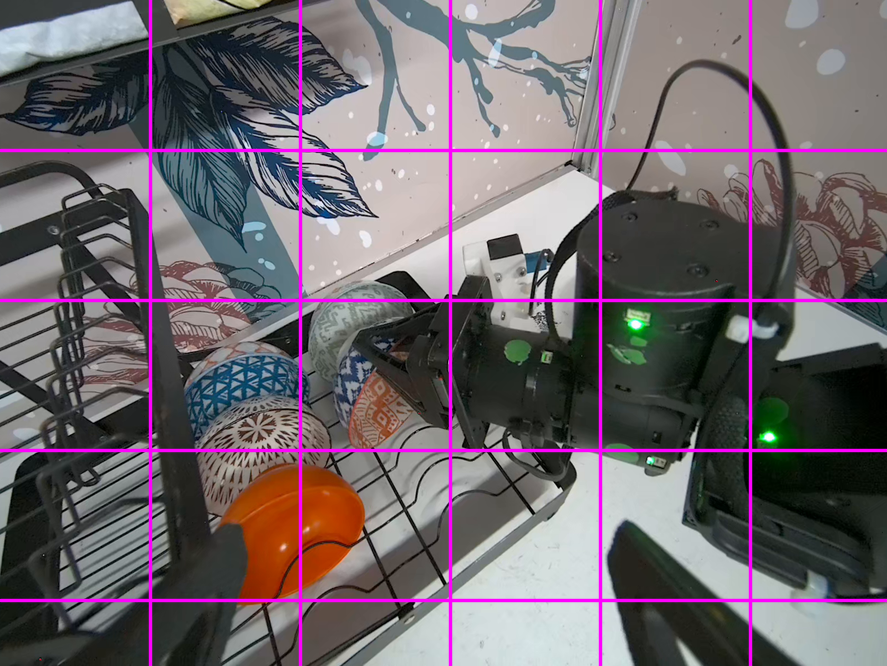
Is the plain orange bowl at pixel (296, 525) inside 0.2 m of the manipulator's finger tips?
no

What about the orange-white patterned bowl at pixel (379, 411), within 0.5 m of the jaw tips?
yes

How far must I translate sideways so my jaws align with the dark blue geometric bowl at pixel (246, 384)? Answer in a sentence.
The left/right displacement of the dark blue geometric bowl at pixel (246, 384) relative to the tool tip is 0.152 m to the left.

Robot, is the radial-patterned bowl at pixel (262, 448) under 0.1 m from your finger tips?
no

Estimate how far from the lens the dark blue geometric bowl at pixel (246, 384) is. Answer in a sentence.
The z-distance from the camera to the dark blue geometric bowl at pixel (246, 384) is 0.329 m.

